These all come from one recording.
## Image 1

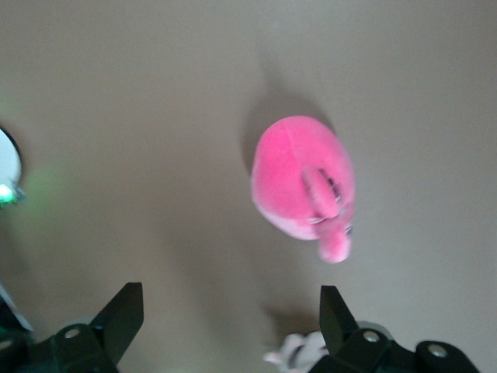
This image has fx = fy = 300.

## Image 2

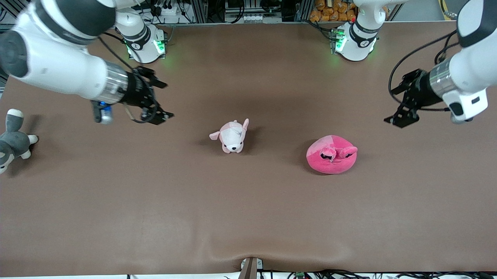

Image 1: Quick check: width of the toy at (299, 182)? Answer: Probably around 0.139 m.
